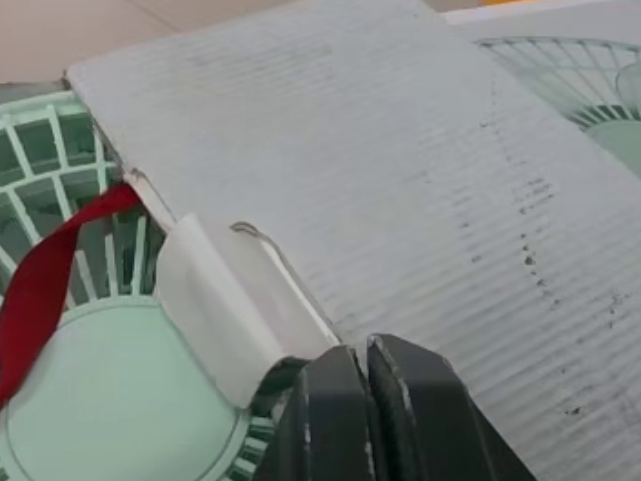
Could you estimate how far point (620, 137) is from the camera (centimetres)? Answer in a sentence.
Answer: Relative to the camera, point (620, 137) sits at a depth of 15.6cm.
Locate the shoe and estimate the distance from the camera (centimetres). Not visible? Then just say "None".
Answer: None
